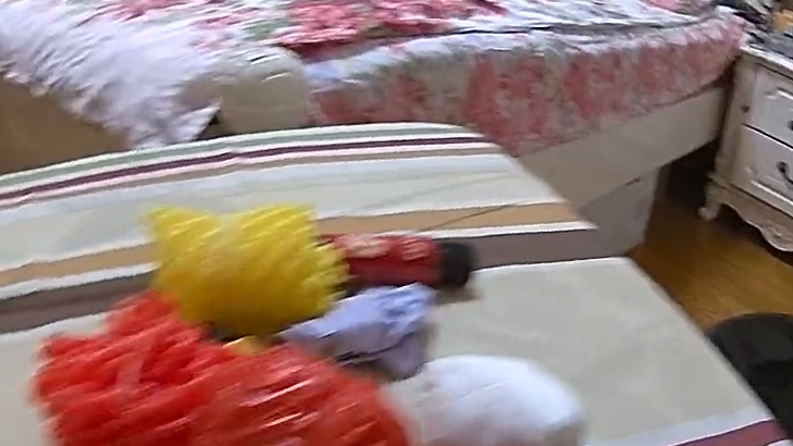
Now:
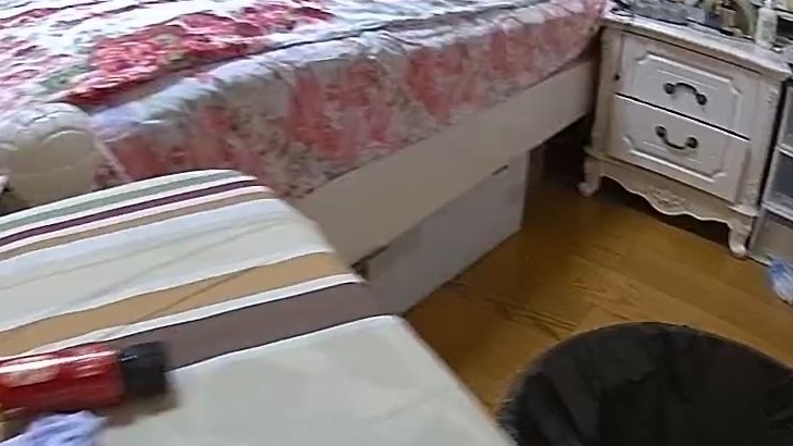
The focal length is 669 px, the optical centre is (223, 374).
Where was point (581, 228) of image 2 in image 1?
[698, 252]
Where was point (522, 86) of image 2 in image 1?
[662, 103]
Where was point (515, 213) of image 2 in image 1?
[639, 227]
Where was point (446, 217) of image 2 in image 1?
hidden
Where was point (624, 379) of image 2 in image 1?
[774, 361]
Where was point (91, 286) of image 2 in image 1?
[368, 198]
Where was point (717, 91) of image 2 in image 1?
out of view
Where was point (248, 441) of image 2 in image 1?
[542, 331]
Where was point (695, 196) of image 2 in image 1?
out of view
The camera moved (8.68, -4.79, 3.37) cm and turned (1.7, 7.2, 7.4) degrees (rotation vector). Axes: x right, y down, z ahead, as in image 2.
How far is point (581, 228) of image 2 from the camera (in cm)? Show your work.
Match in image 1: (698, 252)
Lens distortion: too large to triangulate
Depth ≈ 153.0 cm
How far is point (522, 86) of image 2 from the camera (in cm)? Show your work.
Match in image 1: (662, 103)
Lens distortion: too large to triangulate
Depth ≈ 119.2 cm
